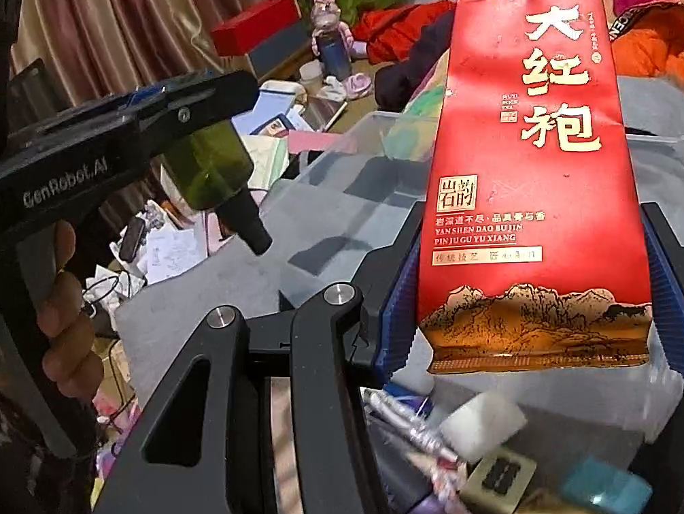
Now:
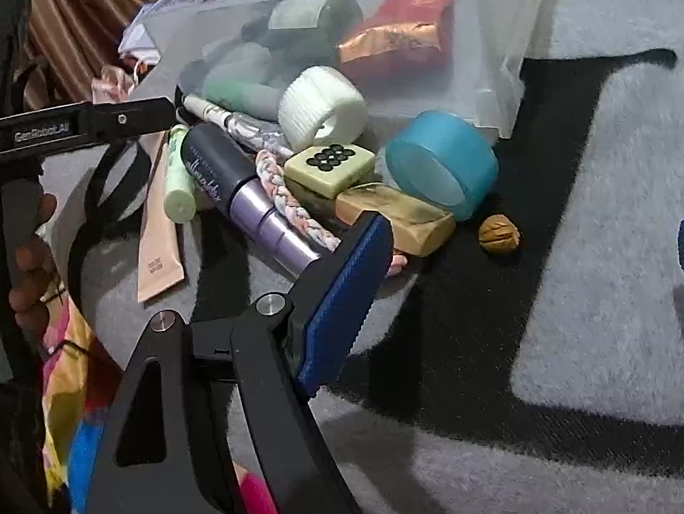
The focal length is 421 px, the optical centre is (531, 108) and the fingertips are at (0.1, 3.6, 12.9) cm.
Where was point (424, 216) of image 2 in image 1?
out of view
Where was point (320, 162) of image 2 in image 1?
[494, 484]
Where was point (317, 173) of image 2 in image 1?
[495, 498]
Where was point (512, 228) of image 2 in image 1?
out of view
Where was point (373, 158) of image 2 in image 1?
[536, 469]
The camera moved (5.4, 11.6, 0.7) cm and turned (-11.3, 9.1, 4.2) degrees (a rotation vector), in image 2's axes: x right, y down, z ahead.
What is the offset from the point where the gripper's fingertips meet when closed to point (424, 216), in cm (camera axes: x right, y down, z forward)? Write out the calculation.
Match in image 1: out of view, so can't triangulate
Depth ≈ 13.9 cm
Right of the camera ≈ -3.7 cm
Down from the camera ≈ 3.7 cm
From the fingertips = (right, down, depth) - fingertips = (-3.7, 3.7, 13.9) - (0.1, 3.6, 12.9) = (-3.8, 0.1, 1.0) cm
Between the fingers? maybe
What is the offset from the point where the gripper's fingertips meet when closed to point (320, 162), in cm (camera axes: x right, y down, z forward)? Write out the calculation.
Match in image 1: (494, 484)
Lens distortion: too large to triangulate
Depth ≈ 14.8 cm
Right of the camera ≈ -8.2 cm
Down from the camera ≈ 2.1 cm
From the fingertips = (right, down, depth) - fingertips = (-8.2, 2.1, 14.8) - (0.1, 3.6, 12.9) = (-8.3, -1.5, 1.9) cm
Between the fingers? no
